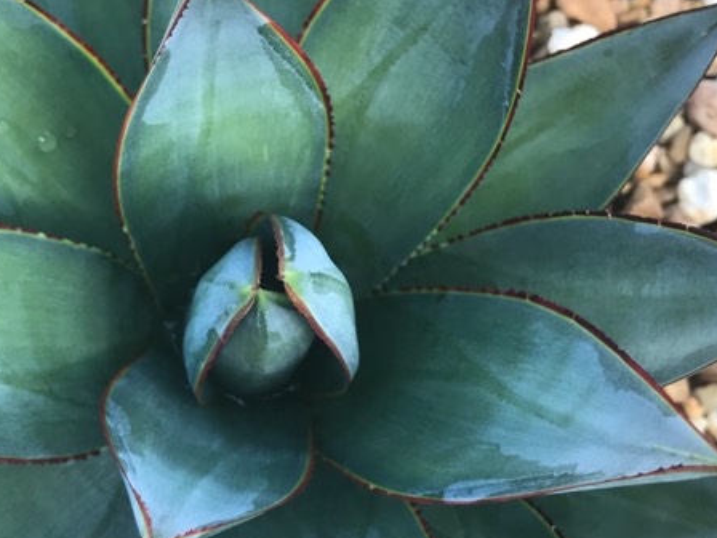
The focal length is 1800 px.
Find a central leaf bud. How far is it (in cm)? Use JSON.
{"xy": [269, 314], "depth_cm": 49.9}
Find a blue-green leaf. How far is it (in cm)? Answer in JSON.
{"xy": [428, 58], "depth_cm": 53.9}
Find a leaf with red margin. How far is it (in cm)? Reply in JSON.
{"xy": [500, 402], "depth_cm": 50.3}
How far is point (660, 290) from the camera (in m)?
0.534
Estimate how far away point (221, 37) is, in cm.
49.3
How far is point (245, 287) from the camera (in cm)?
49.6
